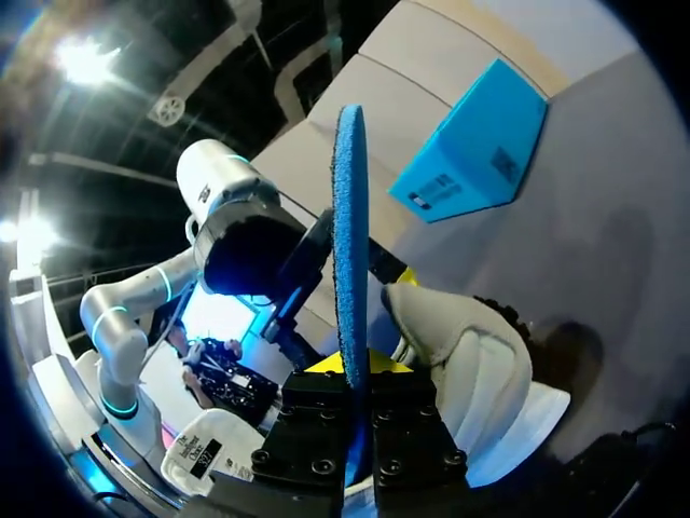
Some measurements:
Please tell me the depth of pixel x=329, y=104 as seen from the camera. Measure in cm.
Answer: 159.7 centimeters.
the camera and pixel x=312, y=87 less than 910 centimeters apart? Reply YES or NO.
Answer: YES.
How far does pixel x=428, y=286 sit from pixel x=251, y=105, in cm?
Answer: 490.7 centimeters.
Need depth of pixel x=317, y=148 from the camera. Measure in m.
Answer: 1.644 meters.
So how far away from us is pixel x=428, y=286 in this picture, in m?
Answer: 0.364 meters.
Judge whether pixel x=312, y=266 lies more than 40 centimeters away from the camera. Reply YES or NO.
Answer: NO.
